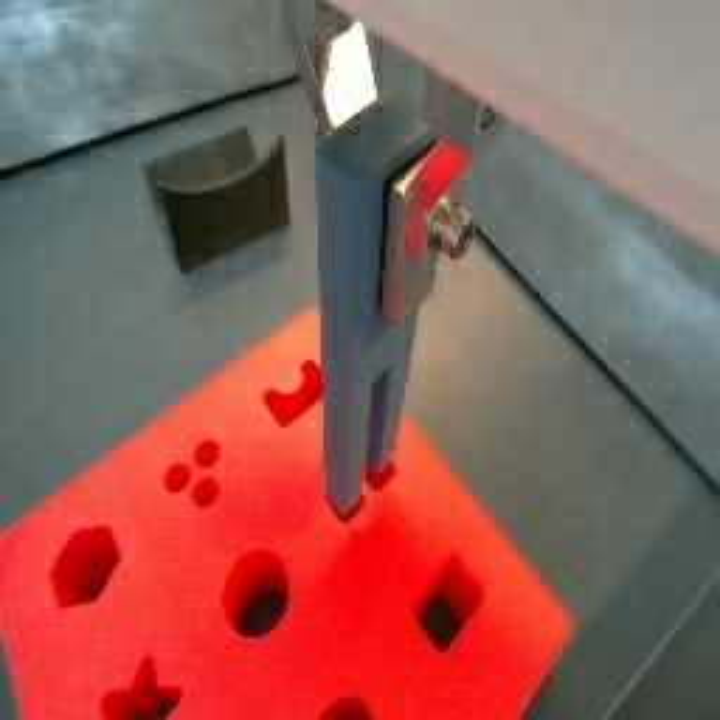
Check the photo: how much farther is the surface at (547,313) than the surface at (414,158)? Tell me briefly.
Around 286 millimeters, I think.
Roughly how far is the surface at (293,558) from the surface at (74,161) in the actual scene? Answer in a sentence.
It's about 489 millimeters.
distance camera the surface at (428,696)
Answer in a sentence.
The camera is 211 millimeters from the surface at (428,696).
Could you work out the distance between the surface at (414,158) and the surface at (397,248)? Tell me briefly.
approx 20 millimeters
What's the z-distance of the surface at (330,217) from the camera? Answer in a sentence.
The surface at (330,217) sits about 131 millimeters away.
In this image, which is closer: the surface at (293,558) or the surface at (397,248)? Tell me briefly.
Closer: the surface at (397,248)
